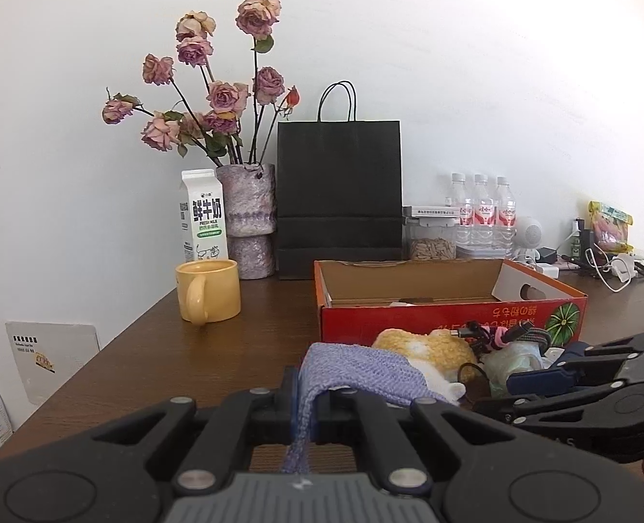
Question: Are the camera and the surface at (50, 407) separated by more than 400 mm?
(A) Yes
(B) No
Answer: B

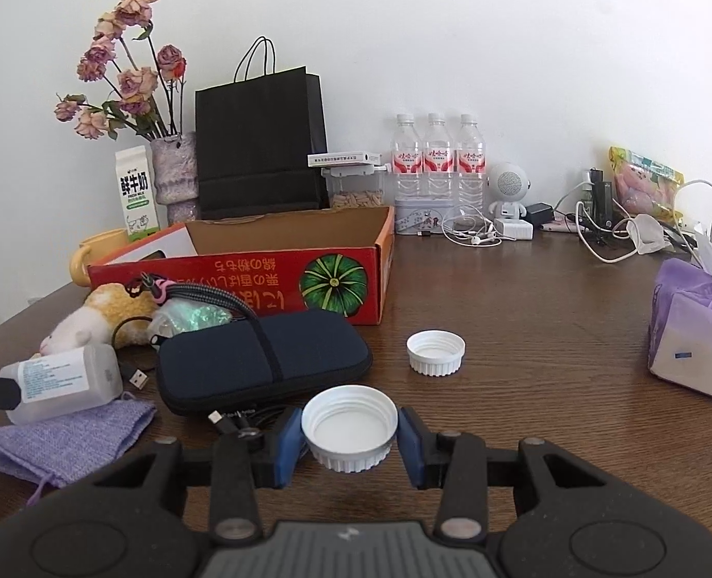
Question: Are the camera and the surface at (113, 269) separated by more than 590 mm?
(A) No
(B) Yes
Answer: A

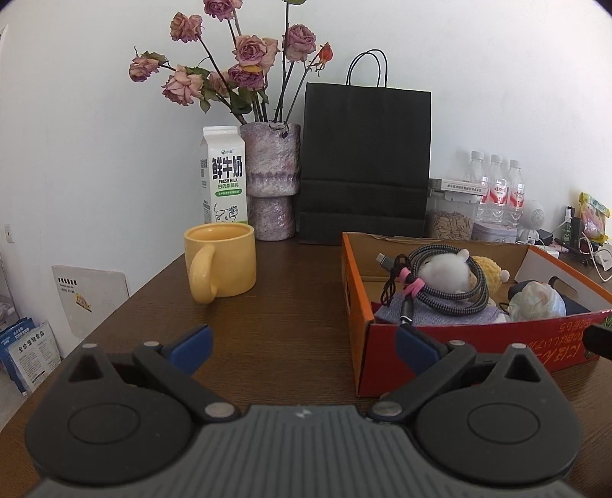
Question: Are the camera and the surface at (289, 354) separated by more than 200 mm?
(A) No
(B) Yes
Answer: B

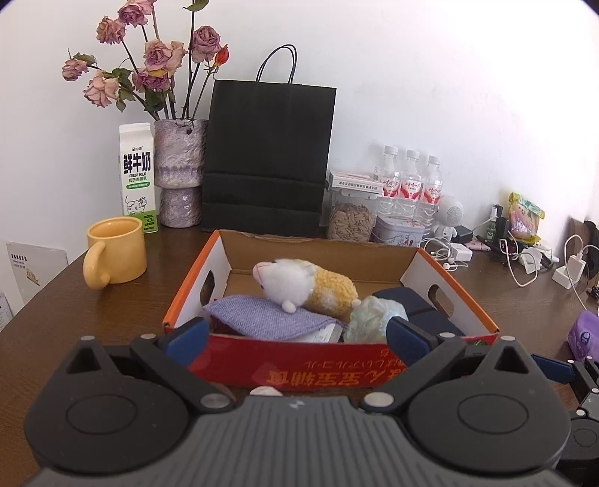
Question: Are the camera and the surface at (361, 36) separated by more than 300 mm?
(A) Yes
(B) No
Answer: A

